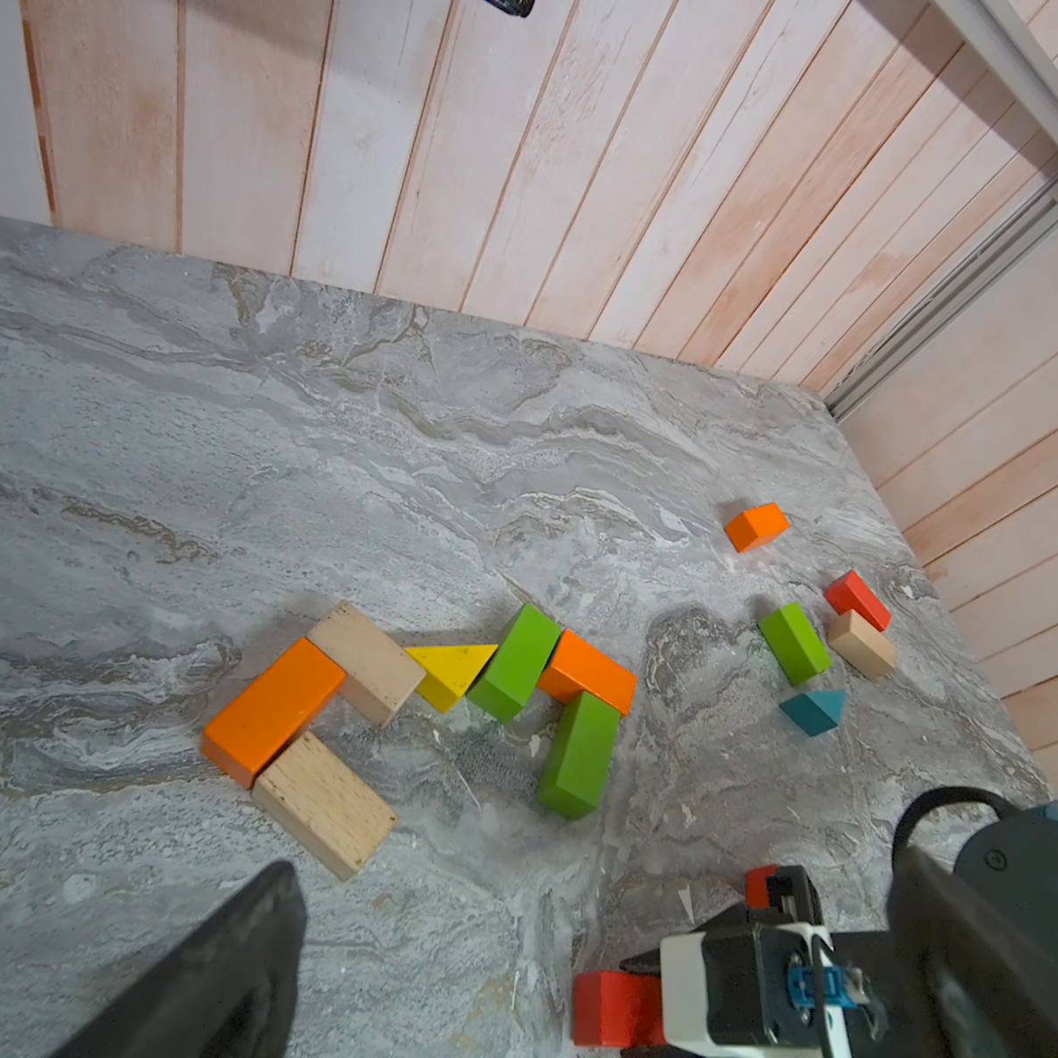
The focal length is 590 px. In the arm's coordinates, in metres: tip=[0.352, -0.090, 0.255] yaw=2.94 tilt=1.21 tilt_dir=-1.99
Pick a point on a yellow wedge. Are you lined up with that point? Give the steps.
Yellow wedge: pixel (451, 669)
Where the gripper would land, going straight down: (334, 990)
Error right in the picture: about 0.022 m
Error up in the picture: about 0.136 m
Picture right, in the arm's axes = (cos(yaw), sin(yaw)) = (cos(2.94), sin(2.94)) = (-0.980, 0.200)
Picture up, in the arm's axes = (-sin(yaw), cos(yaw)) = (-0.200, -0.980)
Move = error right * picture right + error up * picture up = 0.022 * (-0.980, 0.200) + 0.136 * (-0.200, -0.980) = (-0.049, -0.129) m
Goal = tip + move = (0.352, -0.090) + (-0.049, -0.129) = (0.303, -0.219) m
Distance to move = sqrt((-0.049)^2 + (-0.129)^2) = 0.138 m
Lined up (within 0.02 m)? 0.138 >= 0.02, so no
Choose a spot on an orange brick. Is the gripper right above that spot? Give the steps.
Orange brick: pixel (273, 711)
Where the gripper would land, going straight down: (334, 990)
Error right in the picture: about -0.058 m
Error up in the picture: about 0.097 m
Picture right, in the arm's axes = (cos(yaw), sin(yaw)) = (cos(2.94), sin(2.94)) = (-0.980, 0.200)
Picture up, in the arm's axes = (-sin(yaw), cos(yaw)) = (-0.200, -0.980)
Move = error right * picture right + error up * picture up = -0.058 * (-0.980, 0.200) + 0.097 * (-0.200, -0.980) = (0.037, -0.107) m
Goal = tip + move = (0.352, -0.090) + (0.037, -0.107) = (0.389, -0.197) m
Distance to move = sqrt(0.037^2 + (-0.107)^2) = 0.113 m
Lined up (within 0.02 m)? 0.113 >= 0.02, so no
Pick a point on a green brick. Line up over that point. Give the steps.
Green brick: pixel (519, 659)
Where the gripper would land, going straight down: (334, 990)
Error right in the picture: about 0.061 m
Error up in the picture: about 0.151 m
Picture right, in the arm's axes = (cos(yaw), sin(yaw)) = (cos(2.94), sin(2.94)) = (-0.980, 0.200)
Picture up, in the arm's axes = (-sin(yaw), cos(yaw)) = (-0.200, -0.980)
Move = error right * picture right + error up * picture up = 0.061 * (-0.980, 0.200) + 0.151 * (-0.200, -0.980) = (-0.090, -0.136) m
Goal = tip + move = (0.352, -0.090) + (-0.090, -0.136) = (0.262, -0.226) m
Distance to move = sqrt((-0.090)^2 + (-0.136)^2) = 0.163 m
Lined up before the move (within 0.02 m)? 0.163 >= 0.02, so no
